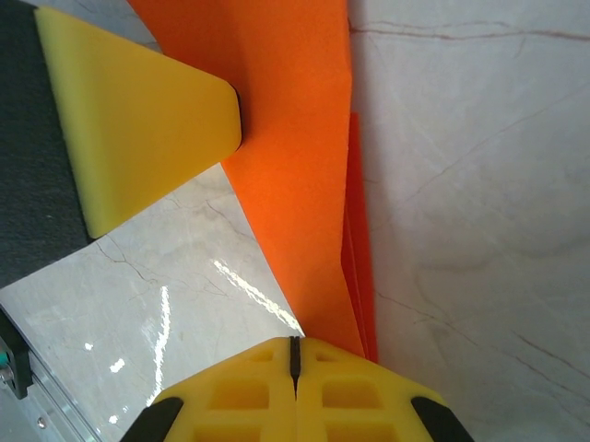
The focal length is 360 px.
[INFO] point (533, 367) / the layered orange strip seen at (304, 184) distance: 0.056 meters
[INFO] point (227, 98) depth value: 0.076 meters
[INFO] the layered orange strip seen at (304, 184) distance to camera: 0.079 meters
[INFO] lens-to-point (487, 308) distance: 0.067 meters
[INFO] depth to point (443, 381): 0.076 meters
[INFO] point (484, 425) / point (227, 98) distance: 0.087 meters
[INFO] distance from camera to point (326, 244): 0.081 meters
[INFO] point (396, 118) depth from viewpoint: 0.067 meters
